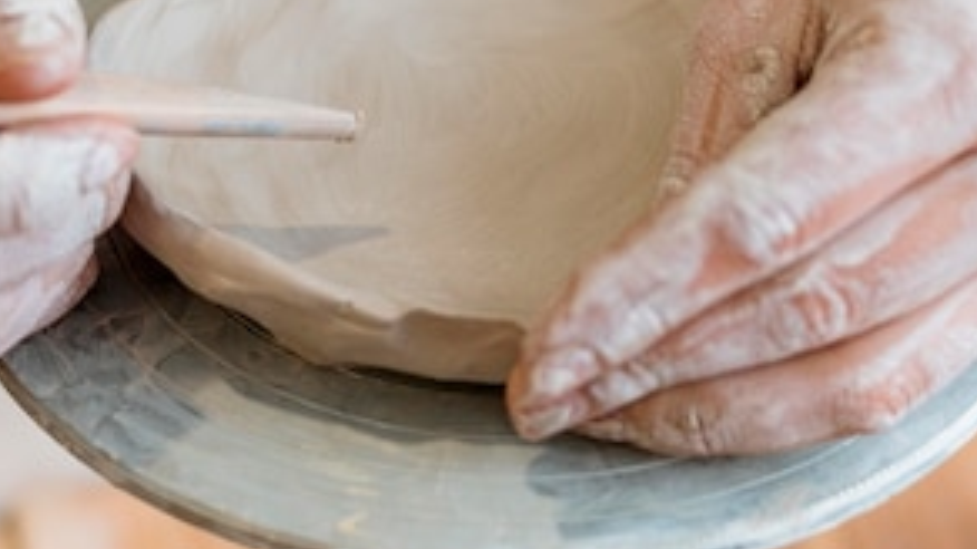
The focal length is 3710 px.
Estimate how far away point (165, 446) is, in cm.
82.5
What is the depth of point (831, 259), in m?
0.807
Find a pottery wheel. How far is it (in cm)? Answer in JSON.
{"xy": [419, 440], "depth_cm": 83.2}
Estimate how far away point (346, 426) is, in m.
0.836
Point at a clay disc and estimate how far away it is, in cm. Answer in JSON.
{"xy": [443, 78], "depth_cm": 91.3}
